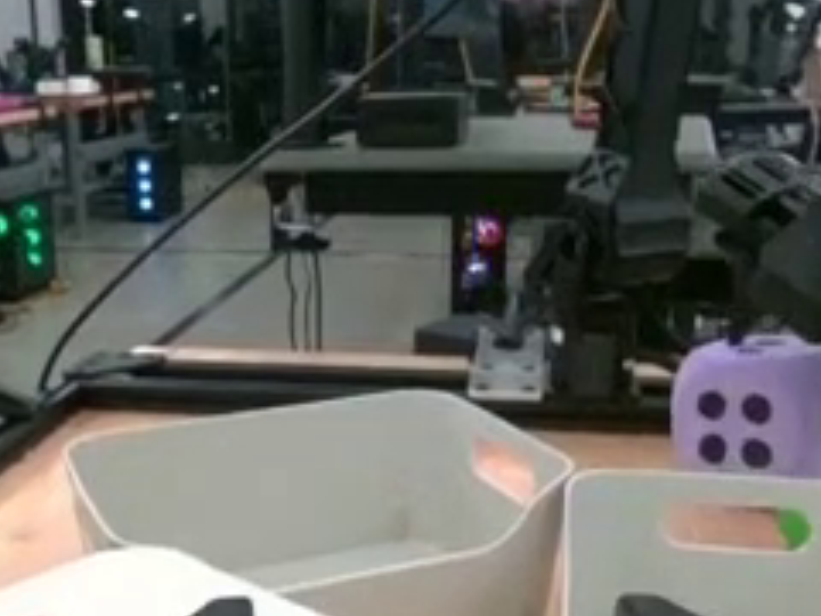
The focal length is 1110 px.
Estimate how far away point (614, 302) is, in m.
0.728
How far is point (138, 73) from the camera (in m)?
5.325
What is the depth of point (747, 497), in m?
0.446
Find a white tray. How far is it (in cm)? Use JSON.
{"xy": [371, 501], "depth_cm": 57.8}
